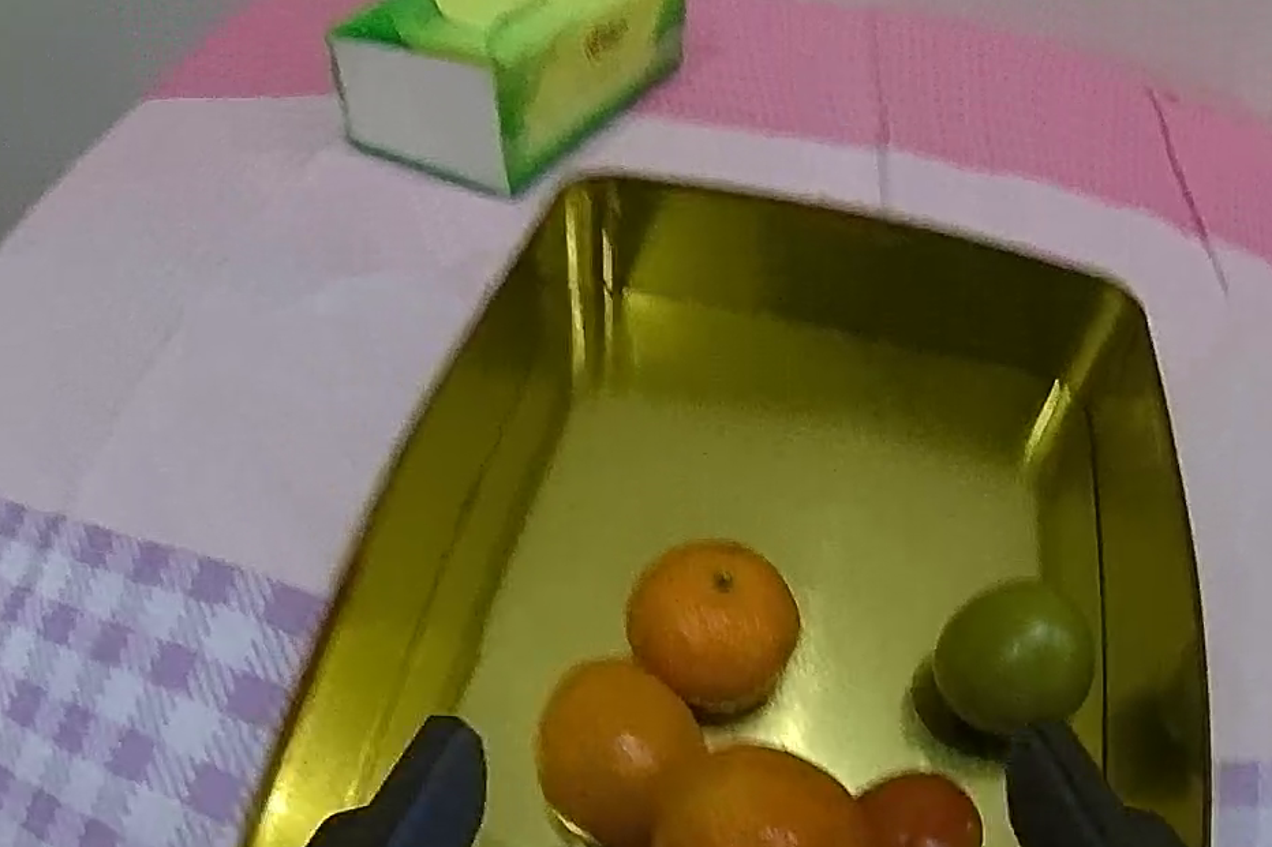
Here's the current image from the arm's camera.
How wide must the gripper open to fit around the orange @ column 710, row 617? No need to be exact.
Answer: 4 centimetres
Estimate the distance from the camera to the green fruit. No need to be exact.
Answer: 18 centimetres
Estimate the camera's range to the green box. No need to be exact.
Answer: 26 centimetres
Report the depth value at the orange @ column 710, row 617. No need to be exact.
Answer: 18 centimetres
